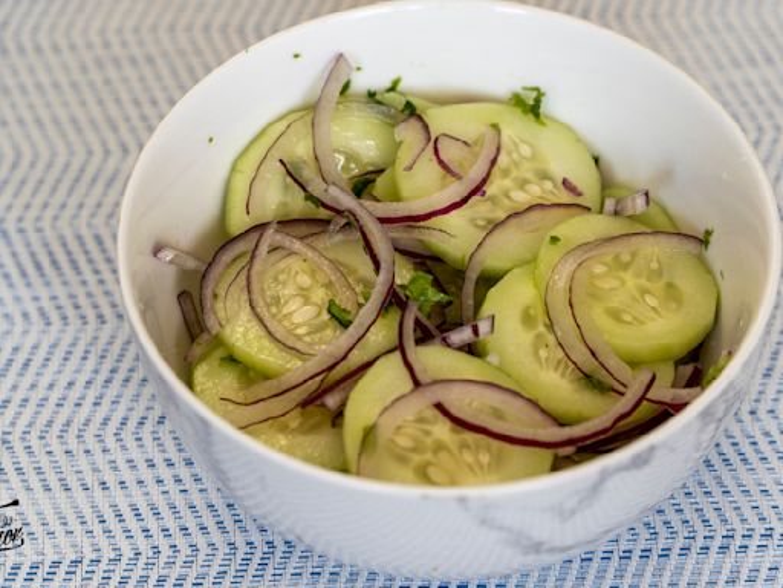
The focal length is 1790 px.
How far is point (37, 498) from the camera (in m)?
0.458
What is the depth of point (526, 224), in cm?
44.5
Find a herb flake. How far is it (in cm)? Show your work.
Position in the image: (424, 291)
Endpoints: (410, 280), (448, 302)
Size in pixels = √((448 − 410)² + (302 − 280)²) = 44 px
Physical size ≈ 1.1 cm
Depth = focal length × physical size ÷ size in pixels = 1790 × 1.1 ÷ 44 = 44.8 cm
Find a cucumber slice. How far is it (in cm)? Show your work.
Position in the image: (432, 431)
Endpoints: (349, 397), (548, 470)
Size in pixels = √((548 − 349)² + (470 − 397)²) = 212 px
Physical size ≈ 4.7 cm
Depth = focal length × physical size ÷ size in pixels = 1790 × 4.7 ÷ 212 = 39.7 cm
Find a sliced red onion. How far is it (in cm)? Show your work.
Position in the image: (510, 409)
Endpoints: (384, 409), (629, 415)
Size in pixels = √((629 − 384)² + (415 − 409)²) = 245 px
Physical size ≈ 5.4 cm
Depth = focal length × physical size ÷ size in pixels = 1790 × 5.4 ÷ 245 = 39.5 cm
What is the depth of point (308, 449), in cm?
41.0
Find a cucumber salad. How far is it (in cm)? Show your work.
Position in the image: (444, 294)
Endpoints: (155, 253), (710, 322)
Size in pixels = √((710 − 155)² + (322 − 253)²) = 559 px
Physical size ≈ 13.5 cm
Depth = focal length × physical size ÷ size in pixels = 1790 × 13.5 ÷ 559 = 43.2 cm
